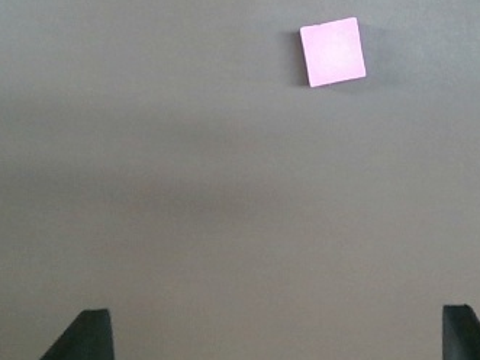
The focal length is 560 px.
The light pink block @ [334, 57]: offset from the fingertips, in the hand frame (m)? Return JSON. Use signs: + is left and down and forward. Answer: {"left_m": -0.033, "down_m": -0.065, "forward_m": 0.437}
